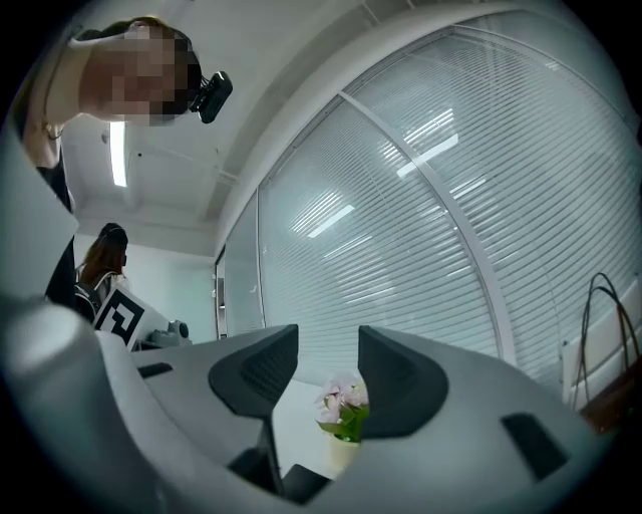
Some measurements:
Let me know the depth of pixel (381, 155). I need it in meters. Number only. 0.53
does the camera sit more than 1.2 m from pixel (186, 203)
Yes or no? yes
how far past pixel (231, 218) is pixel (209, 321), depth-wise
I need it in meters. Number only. 0.30
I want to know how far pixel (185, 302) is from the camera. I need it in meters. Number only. 1.96
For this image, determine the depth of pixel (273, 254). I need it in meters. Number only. 0.96
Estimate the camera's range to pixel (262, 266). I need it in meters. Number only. 1.04
